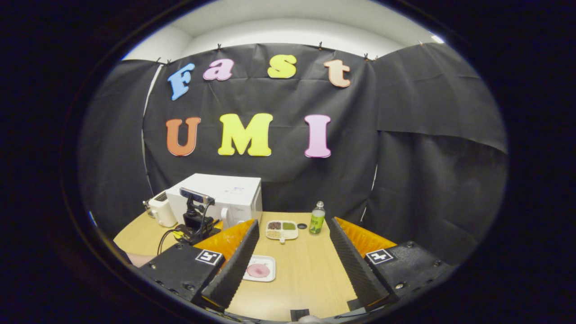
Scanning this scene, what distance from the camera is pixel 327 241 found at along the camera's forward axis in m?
0.560

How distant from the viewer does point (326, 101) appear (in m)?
0.831

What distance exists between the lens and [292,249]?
0.515 m

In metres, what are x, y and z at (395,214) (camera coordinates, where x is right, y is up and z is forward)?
(0.672, -0.358, 0.680)

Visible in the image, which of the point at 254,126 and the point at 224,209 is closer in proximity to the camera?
the point at 224,209

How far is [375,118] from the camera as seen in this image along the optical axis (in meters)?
0.825

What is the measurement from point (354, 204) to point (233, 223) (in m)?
0.862

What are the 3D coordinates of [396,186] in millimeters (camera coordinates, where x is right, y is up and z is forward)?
(662, -146, 708)

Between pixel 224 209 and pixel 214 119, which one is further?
pixel 214 119

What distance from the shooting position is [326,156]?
90.5cm

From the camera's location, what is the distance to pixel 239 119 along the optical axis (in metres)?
0.837

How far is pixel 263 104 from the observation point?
0.831 metres

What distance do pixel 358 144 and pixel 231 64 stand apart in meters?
1.085

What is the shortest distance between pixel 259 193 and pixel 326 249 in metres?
0.450

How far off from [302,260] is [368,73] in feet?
4.478

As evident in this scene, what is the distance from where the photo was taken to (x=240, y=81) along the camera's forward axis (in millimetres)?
757

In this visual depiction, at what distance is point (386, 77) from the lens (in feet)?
2.058

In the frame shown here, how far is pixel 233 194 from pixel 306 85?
2.775 ft

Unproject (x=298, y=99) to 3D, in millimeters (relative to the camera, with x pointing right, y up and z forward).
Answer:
(53, 477, 832)

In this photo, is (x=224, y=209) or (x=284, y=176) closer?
(x=224, y=209)

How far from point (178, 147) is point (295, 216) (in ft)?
3.250
